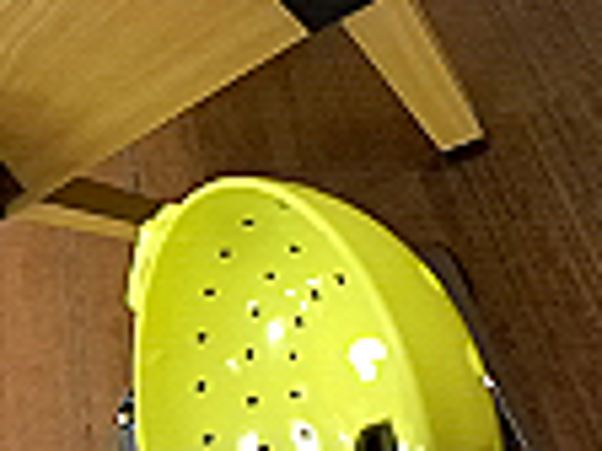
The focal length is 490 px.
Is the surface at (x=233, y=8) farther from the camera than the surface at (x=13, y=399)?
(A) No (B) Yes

A

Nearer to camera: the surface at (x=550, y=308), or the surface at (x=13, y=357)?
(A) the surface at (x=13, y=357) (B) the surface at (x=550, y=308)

B

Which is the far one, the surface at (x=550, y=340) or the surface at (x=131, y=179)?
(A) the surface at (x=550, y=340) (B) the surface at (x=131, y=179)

B

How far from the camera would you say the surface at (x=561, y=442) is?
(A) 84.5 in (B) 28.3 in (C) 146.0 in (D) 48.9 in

B

